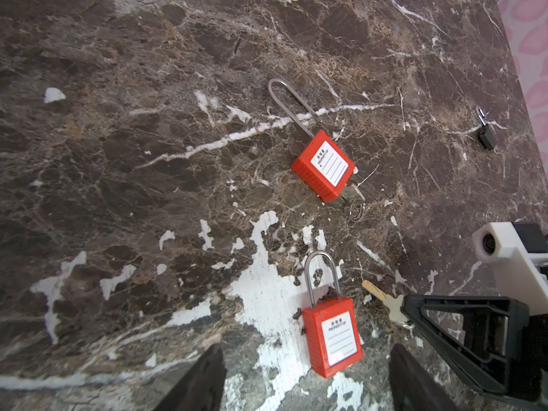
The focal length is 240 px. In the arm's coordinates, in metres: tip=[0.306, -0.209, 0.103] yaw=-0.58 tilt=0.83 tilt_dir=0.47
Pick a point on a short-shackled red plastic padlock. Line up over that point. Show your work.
Short-shackled red plastic padlock: pixel (331, 340)
Where the gripper would land: (238, 322)
Gap right in the image: about 0.066 m
Gap up in the image: about -0.014 m
Image right, in the arm's axes = (cos(yaw), sin(yaw)) = (cos(-0.58), sin(-0.58)) = (0.836, -0.548)
Image up, in the arm's axes = (-sin(yaw), cos(yaw)) = (0.548, 0.836)
Move = gap right * image right + gap up * image up = 0.066 * (0.836, -0.548) + (-0.014) * (0.548, 0.836) = (0.048, -0.048) m
New position = tip + move = (0.306, -0.209) + (0.048, -0.048) = (0.354, -0.257) m
Length of the move = sqrt(0.048^2 + (-0.048)^2) = 0.068 m
Already lined up (within 0.02 m)? 0.068 >= 0.02, so no
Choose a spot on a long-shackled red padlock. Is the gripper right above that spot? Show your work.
Long-shackled red padlock: pixel (322, 170)
Where the gripper would land: (238, 322)
Gap right in the image: about 0.058 m
Gap up in the image: about 0.112 m
Image right, in the arm's axes = (cos(yaw), sin(yaw)) = (cos(-0.58), sin(-0.58)) = (0.836, -0.548)
Image up, in the arm's axes = (-sin(yaw), cos(yaw)) = (0.548, 0.836)
Move = gap right * image right + gap up * image up = 0.058 * (0.836, -0.548) + 0.112 * (0.548, 0.836) = (0.110, 0.062) m
New position = tip + move = (0.306, -0.209) + (0.110, 0.062) = (0.416, -0.147) m
Length of the move = sqrt(0.110^2 + 0.062^2) = 0.126 m
Lined up (within 0.02 m)? 0.126 >= 0.02, so no
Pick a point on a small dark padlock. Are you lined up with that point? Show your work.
Small dark padlock: pixel (486, 134)
Where the gripper would land: (238, 322)
Gap right in the image: about 0.366 m
Gap up in the image: about 0.233 m
Image right, in the arm's axes = (cos(yaw), sin(yaw)) = (cos(-0.58), sin(-0.58)) = (0.836, -0.548)
Image up, in the arm's axes = (-sin(yaw), cos(yaw)) = (0.548, 0.836)
Move = gap right * image right + gap up * image up = 0.366 * (0.836, -0.548) + 0.233 * (0.548, 0.836) = (0.434, -0.006) m
New position = tip + move = (0.306, -0.209) + (0.434, -0.006) = (0.740, -0.215) m
Length of the move = sqrt(0.434^2 + (-0.006)^2) = 0.434 m
Lined up (within 0.02 m)? 0.434 >= 0.02, so no
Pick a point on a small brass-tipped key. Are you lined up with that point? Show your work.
Small brass-tipped key: pixel (381, 296)
Where the gripper would land: (238, 322)
Gap right in the image: about 0.130 m
Gap up in the image: about 0.013 m
Image right, in the arm's axes = (cos(yaw), sin(yaw)) = (cos(-0.58), sin(-0.58)) = (0.836, -0.548)
Image up, in the arm's axes = (-sin(yaw), cos(yaw)) = (0.548, 0.836)
Move = gap right * image right + gap up * image up = 0.130 * (0.836, -0.548) + 0.013 * (0.548, 0.836) = (0.116, -0.060) m
New position = tip + move = (0.306, -0.209) + (0.116, -0.060) = (0.422, -0.269) m
Length of the move = sqrt(0.116^2 + (-0.060)^2) = 0.131 m
Lined up (within 0.02 m)? 0.131 >= 0.02, so no
